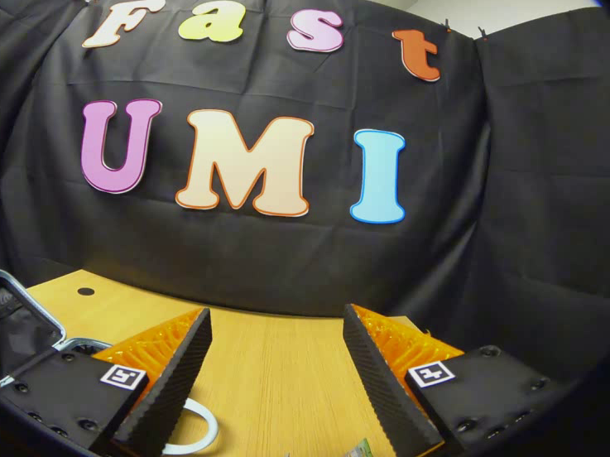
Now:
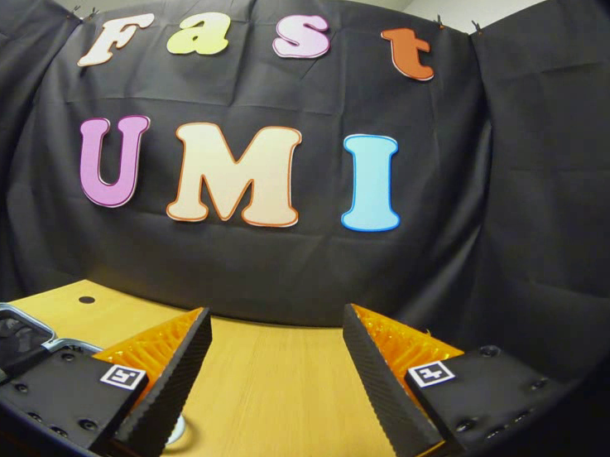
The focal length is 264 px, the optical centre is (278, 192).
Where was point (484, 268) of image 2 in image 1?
[479, 263]
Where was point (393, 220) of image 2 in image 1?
[399, 213]
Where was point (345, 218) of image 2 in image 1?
[354, 210]
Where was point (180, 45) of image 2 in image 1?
[192, 30]
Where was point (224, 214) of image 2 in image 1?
[235, 202]
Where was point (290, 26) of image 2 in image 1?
[305, 20]
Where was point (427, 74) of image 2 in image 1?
[434, 76]
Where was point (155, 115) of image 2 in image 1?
[166, 100]
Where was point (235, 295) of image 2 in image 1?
[241, 286]
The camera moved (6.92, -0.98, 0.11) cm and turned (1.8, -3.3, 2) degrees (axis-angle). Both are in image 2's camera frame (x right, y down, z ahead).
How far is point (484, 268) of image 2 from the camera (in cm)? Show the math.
Match in image 1: (479, 263)
Lens distortion: too large to triangulate
Estimated depth ≈ 66.5 cm
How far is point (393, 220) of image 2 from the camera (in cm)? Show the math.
Match in image 1: (399, 213)
Lens distortion: too large to triangulate
Estimated depth ≈ 69.4 cm
